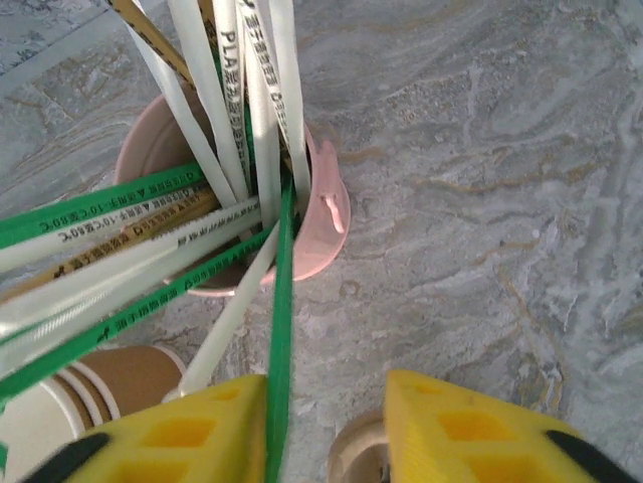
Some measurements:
<question>What is the distance between the camera and the pink cup @ (x=327, y=215)?
(A) 3.4 inches
(B) 7.2 inches</question>
<answer>B</answer>
<question>Range to point (x=525, y=193)?
(A) 5.1 inches
(B) 18.8 inches
(C) 9.8 inches</question>
<answer>C</answer>
<question>Depth reading at point (x=141, y=164)?
(A) 7.1 inches
(B) 3.6 inches</question>
<answer>A</answer>
<question>Estimate, in the real 3D scene, the distance from point (x=525, y=193) to the pink cup @ (x=327, y=215).
(A) 9.9 inches
(B) 5.7 inches</question>
<answer>B</answer>
